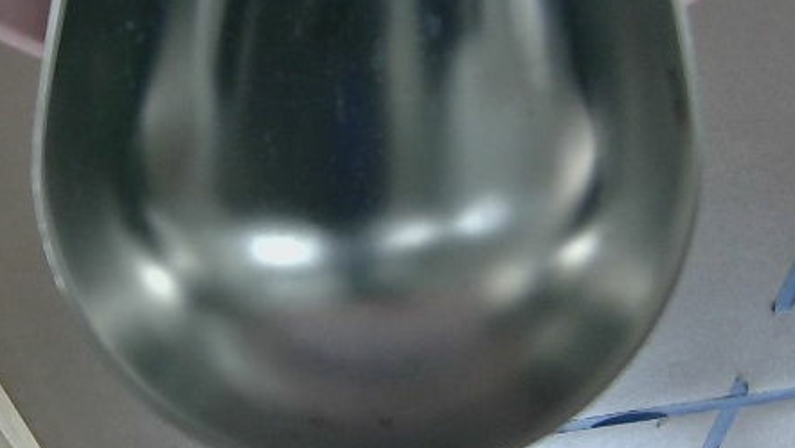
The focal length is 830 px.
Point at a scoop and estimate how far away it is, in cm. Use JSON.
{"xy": [366, 177], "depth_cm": 12.7}
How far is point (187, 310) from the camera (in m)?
0.124
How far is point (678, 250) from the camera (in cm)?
12.7
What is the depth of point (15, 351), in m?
0.332
